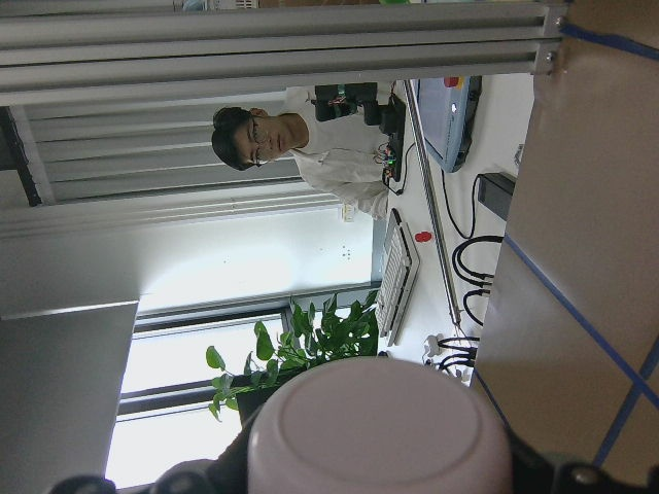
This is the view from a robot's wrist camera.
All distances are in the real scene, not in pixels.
> What is the Euclidean distance between the spot at pixel (408,159) and the spot at pixel (581,145)? Round it.
28 inches.
> Between the spot at pixel (592,206) and the spot at pixel (588,357), how far is it? Round it.
6 inches.
> I'm trying to tell which is farther from the camera, the spot at pixel (408,159) or the spot at pixel (339,80).
The spot at pixel (408,159).
> depth of the spot at pixel (588,357)
Round it.
19 inches.
> Which is the closer of the two, the spot at pixel (592,206) or the spot at pixel (637,86)?
The spot at pixel (637,86).
> Find the depth of the spot at pixel (603,266). Round it.
17 inches.
> Tell me the distance from the viewpoint to the spot at pixel (581,145). Round it.
17 inches.
